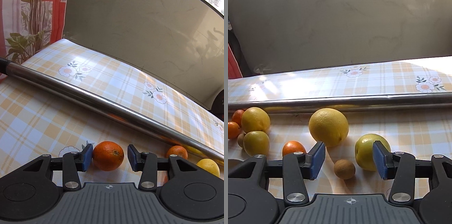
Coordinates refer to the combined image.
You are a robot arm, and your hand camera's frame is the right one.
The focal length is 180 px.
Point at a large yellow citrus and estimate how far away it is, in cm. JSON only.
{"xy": [328, 127], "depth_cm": 23.9}
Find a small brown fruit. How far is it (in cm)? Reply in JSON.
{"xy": [344, 169], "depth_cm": 21.0}
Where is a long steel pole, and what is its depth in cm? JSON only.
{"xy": [357, 101], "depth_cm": 30.4}
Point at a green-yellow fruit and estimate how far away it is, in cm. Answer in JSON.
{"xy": [365, 151], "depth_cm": 20.4}
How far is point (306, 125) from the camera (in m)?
0.318
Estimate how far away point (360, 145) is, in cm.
21.2
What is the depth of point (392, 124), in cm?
28.1
